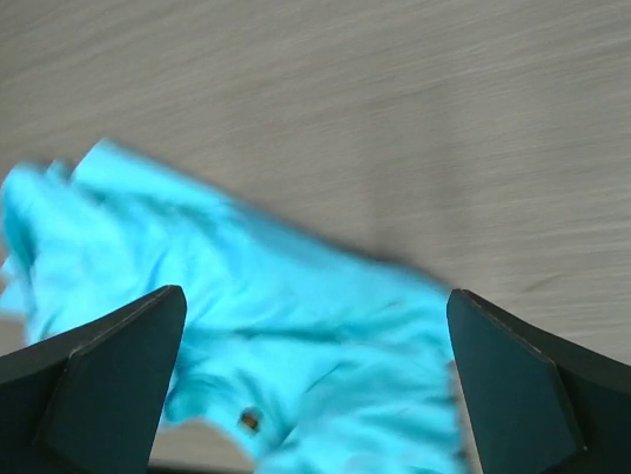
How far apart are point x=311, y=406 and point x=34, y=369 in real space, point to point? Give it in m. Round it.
0.28 meters.
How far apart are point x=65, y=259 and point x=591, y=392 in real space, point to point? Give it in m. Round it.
0.45 meters.
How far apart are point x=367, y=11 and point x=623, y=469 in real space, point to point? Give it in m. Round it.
0.30 meters.
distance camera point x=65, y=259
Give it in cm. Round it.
43 centimeters.
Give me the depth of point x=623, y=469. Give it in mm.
63 millimeters.
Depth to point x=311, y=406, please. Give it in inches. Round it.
13 inches.
